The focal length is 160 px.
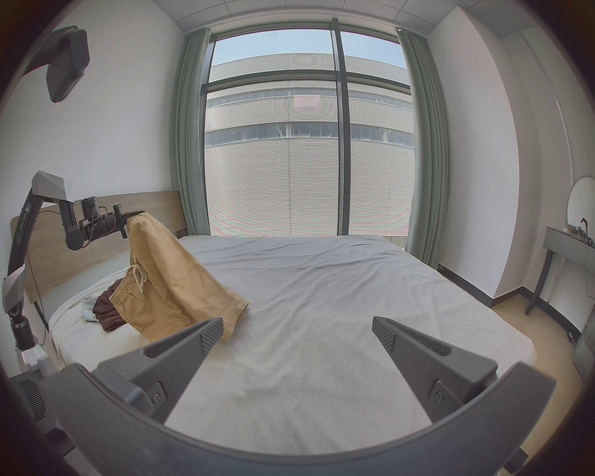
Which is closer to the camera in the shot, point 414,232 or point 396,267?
point 396,267

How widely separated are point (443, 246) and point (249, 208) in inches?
81.86

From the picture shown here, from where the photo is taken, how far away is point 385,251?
1.039 meters

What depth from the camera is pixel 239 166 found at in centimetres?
147.1

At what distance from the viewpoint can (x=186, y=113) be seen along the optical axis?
44.05 inches

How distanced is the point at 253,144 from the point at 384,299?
1.634m

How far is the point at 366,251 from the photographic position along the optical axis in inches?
41.45

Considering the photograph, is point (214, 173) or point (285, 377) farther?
point (214, 173)

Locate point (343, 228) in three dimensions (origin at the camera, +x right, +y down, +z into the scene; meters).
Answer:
(0.441, -0.088, 1.494)

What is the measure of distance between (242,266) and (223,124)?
149.5 centimetres

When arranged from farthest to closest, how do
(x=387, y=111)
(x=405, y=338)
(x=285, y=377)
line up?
(x=387, y=111) > (x=285, y=377) > (x=405, y=338)

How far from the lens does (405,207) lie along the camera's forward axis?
1434 millimetres

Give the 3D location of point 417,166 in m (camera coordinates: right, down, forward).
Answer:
(1.161, -0.682, 1.231)

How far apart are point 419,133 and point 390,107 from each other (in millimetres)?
410

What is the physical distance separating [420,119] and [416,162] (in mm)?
457

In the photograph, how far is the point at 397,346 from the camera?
0.208 feet

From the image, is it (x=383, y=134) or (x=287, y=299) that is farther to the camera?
(x=383, y=134)

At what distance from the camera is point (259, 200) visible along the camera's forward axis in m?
1.557

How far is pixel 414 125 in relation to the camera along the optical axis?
1163 mm

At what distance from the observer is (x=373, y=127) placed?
4.169 ft

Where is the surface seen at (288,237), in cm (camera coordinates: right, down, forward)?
(-7.4, -0.2, 143.1)

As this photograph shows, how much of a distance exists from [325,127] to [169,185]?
5.484ft

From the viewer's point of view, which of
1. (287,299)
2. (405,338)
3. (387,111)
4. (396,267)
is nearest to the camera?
(405,338)
